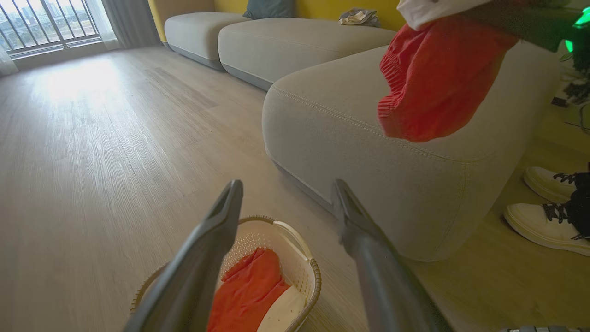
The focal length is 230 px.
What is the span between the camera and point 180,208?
723mm

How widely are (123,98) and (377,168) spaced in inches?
68.21

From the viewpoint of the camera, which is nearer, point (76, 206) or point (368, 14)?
point (76, 206)

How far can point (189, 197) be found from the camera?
761 millimetres

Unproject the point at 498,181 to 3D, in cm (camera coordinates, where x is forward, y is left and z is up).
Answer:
(38.6, -36.1, -3.8)

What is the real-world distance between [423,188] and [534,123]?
40.0cm

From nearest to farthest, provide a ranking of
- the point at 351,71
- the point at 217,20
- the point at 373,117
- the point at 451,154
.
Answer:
the point at 451,154 → the point at 373,117 → the point at 351,71 → the point at 217,20

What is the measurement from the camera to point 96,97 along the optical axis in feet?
5.06

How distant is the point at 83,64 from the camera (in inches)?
92.13

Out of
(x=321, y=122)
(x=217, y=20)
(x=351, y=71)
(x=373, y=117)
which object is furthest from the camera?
(x=217, y=20)

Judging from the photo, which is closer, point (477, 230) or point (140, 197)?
point (477, 230)

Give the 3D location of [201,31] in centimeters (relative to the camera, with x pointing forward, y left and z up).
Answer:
(171.8, 70.8, 99.5)

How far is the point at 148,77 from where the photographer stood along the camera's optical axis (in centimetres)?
183.7

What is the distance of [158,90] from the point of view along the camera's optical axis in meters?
1.59

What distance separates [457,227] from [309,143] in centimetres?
33.5

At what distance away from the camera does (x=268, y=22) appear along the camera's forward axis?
4.844 ft

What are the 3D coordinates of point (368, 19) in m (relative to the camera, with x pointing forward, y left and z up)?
(1.183, -0.397, 0.750)

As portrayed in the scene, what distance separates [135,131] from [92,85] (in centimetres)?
111.1

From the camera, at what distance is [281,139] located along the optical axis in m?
0.65

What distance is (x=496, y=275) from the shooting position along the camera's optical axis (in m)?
0.54

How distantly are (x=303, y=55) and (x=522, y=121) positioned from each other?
851 millimetres

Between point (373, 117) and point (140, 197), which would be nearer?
point (373, 117)

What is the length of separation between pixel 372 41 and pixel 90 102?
179.7 cm
